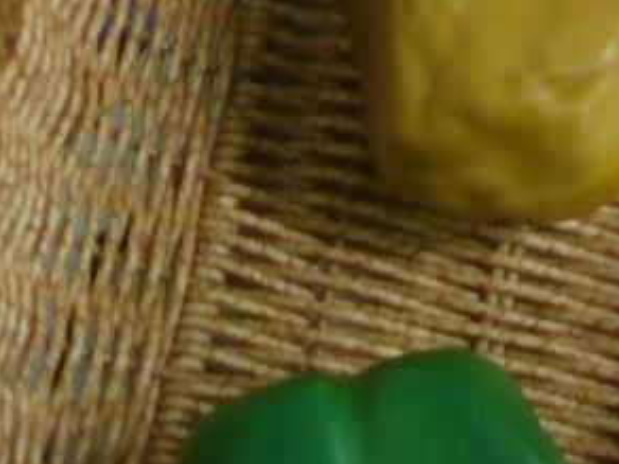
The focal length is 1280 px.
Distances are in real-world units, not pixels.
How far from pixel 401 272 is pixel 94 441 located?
6.9cm

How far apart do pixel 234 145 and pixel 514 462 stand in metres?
0.099

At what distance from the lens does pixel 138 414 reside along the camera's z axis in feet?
0.797

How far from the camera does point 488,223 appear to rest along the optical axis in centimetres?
24.4

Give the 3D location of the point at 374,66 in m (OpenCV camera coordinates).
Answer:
(0.011, -0.029, 0.227)

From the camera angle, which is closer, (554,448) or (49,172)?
(554,448)

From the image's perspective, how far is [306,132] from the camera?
261mm

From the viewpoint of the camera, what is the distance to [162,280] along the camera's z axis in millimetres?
249

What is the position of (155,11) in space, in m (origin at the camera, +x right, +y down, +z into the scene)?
(-0.030, -0.043, 0.255)

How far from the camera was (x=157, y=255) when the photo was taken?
0.250 meters

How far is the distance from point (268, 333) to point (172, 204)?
1.25 inches

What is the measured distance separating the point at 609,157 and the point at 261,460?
0.267 feet

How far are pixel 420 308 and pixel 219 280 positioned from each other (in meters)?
0.040

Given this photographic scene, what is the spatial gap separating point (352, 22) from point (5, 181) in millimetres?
70

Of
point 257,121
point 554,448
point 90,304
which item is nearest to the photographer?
point 554,448

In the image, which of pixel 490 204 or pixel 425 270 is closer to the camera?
pixel 490 204

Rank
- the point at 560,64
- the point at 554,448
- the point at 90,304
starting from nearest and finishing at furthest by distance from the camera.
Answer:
the point at 554,448 < the point at 560,64 < the point at 90,304

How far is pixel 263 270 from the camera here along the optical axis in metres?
0.254

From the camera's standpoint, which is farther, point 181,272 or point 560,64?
point 181,272

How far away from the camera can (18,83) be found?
218 mm

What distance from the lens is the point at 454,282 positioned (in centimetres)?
25.6

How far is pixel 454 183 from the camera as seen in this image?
9.05 inches

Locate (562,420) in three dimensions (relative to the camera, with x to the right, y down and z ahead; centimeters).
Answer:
(4.9, 3.7, 25.1)
